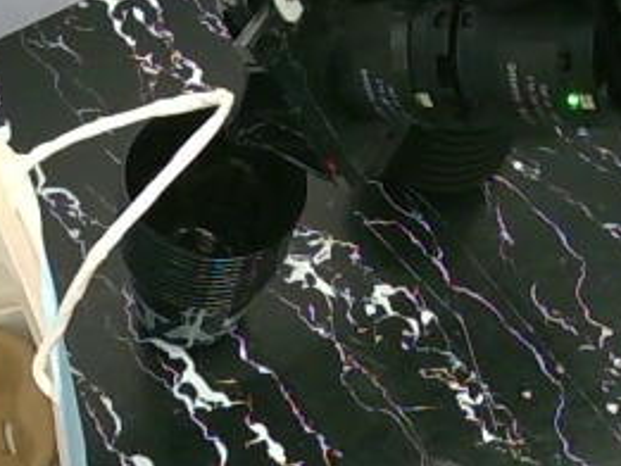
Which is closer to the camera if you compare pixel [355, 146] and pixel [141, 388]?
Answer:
Pixel [355, 146] is closest.
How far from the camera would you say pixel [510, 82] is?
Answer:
The depth is 33 centimetres.
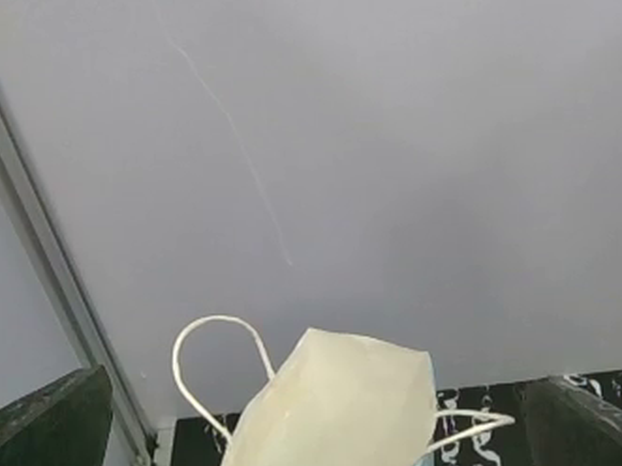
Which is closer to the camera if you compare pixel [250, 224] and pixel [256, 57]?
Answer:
Pixel [256, 57] is closest.
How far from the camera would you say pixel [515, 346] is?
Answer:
The depth is 87 centimetres.
